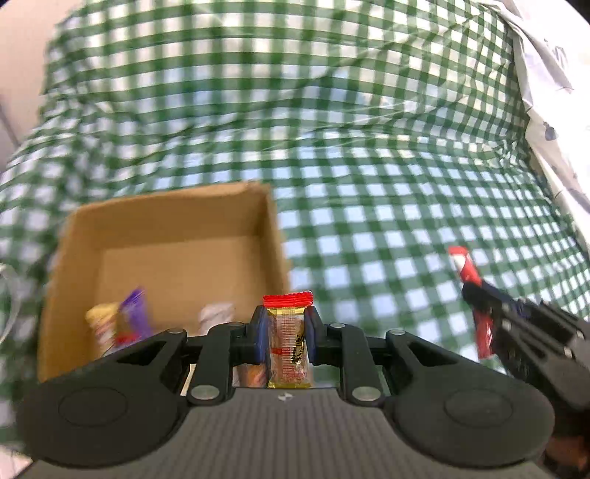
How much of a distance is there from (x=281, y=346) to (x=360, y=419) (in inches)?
3.63

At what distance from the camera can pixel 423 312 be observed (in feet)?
1.231

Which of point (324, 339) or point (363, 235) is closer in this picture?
point (324, 339)

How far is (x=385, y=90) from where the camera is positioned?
0.524m

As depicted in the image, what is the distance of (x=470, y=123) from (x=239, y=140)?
2.080 feet

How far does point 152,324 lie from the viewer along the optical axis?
32.4cm

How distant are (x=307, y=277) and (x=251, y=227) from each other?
0.111 m

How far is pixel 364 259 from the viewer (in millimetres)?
427

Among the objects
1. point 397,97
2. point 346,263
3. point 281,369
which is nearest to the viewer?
point 281,369

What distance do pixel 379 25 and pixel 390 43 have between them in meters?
0.049

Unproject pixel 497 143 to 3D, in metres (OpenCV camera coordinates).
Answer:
(0.649, -0.316, 0.616)

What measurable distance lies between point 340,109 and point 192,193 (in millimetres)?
406

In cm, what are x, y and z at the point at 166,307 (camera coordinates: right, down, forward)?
(-16.3, 8.3, 33.9)

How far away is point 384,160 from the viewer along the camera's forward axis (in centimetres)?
55.9

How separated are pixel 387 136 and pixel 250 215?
16.44 inches

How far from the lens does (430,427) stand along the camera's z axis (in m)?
0.042

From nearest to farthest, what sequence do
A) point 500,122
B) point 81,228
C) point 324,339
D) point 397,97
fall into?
point 324,339 < point 81,228 < point 397,97 < point 500,122

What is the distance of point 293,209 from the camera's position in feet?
1.560

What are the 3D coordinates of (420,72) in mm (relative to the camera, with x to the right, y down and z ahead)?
(316, -410, 496)

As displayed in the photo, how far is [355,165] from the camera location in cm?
54.6

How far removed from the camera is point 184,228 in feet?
1.229

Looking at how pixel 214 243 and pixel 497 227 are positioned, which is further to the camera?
pixel 497 227
